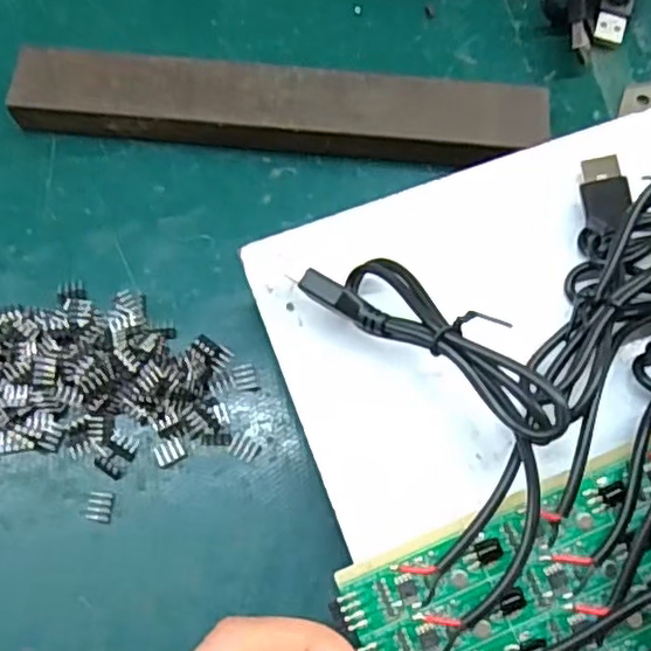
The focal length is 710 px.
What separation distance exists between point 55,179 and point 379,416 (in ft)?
0.545

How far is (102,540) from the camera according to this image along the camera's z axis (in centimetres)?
23.4

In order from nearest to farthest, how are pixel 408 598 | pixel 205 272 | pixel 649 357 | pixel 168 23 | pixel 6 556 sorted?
pixel 408 598 → pixel 649 357 → pixel 6 556 → pixel 205 272 → pixel 168 23

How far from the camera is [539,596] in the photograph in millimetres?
187

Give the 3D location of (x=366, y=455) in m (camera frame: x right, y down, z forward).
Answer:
(0.012, 0.039, 0.211)

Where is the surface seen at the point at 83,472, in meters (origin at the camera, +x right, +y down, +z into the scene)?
(-0.083, 0.050, 0.241)

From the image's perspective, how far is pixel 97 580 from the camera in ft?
0.753

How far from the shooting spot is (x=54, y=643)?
222mm

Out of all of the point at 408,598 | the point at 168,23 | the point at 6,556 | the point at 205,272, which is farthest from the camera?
the point at 168,23

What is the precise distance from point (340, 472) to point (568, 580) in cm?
6.8

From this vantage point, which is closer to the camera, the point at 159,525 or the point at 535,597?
the point at 535,597

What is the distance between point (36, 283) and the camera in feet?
0.877

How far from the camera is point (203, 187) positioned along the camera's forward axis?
283 mm

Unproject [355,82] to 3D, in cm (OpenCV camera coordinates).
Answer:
(1.2, -9.5, 28.0)

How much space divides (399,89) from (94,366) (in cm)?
15.6

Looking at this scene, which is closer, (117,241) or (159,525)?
(159,525)

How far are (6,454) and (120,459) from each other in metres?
0.039

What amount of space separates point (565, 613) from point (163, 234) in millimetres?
190

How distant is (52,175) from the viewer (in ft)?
0.935

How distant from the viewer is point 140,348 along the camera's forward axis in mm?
250

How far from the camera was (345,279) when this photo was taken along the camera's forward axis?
0.729ft

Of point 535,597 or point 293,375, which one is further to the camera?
point 293,375

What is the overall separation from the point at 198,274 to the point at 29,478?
0.306 feet
